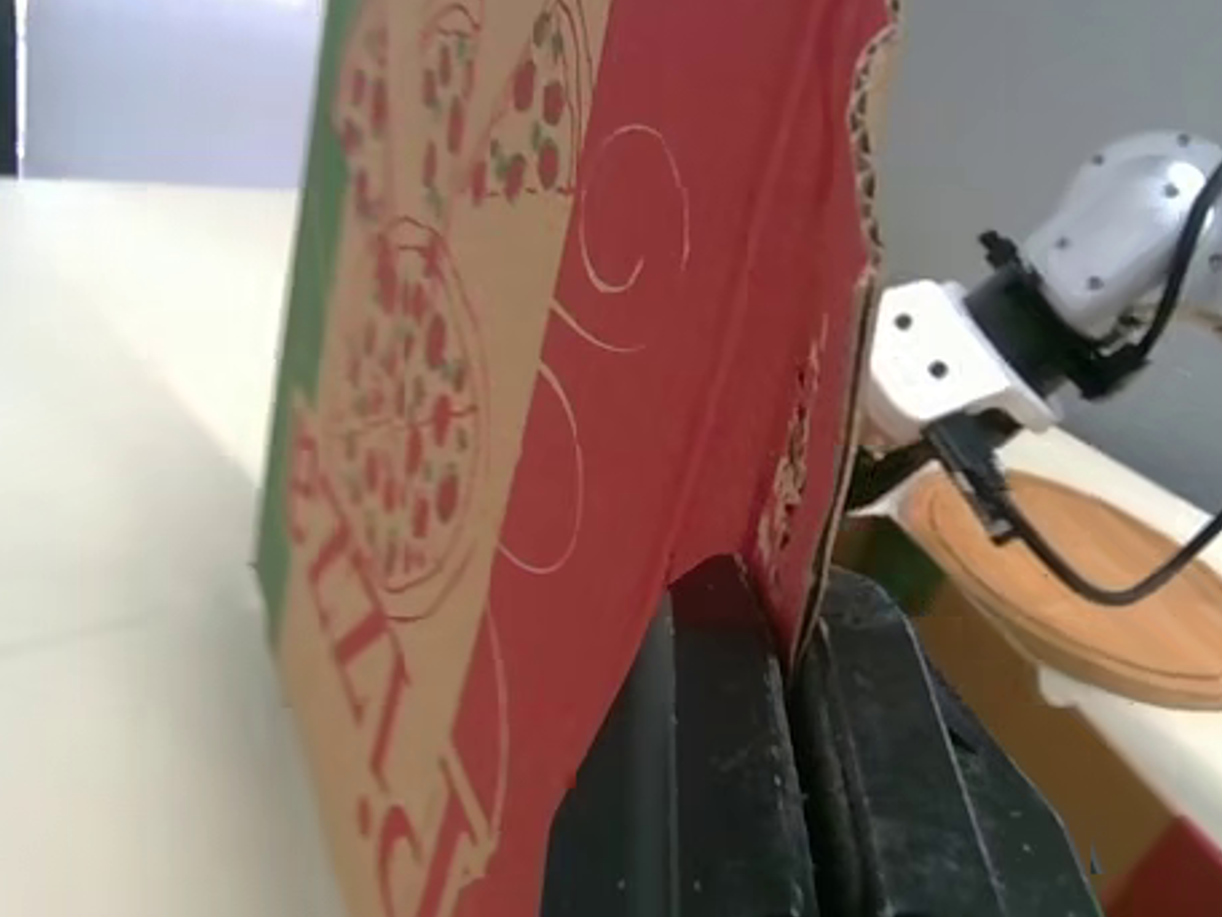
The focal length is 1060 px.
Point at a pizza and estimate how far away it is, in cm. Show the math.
Pixel: (403, 454)
Opposite edges: (404, 221), (404, 618)
Size in pixels = 618 - 221 = 397 px
Actual size ≈ 7.5 cm
Depth = focal length * actual size / size in pixels = 1060 * 7.5 / 397 = 20.0 cm
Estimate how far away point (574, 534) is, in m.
0.140
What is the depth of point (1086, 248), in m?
0.343
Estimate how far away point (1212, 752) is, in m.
0.447
